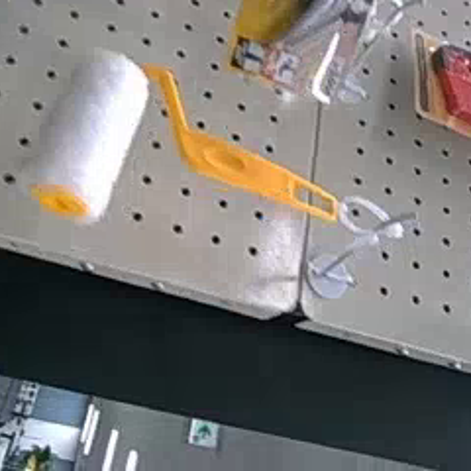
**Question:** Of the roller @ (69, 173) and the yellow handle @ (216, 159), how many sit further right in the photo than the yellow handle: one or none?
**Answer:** None

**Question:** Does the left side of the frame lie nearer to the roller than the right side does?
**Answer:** Yes

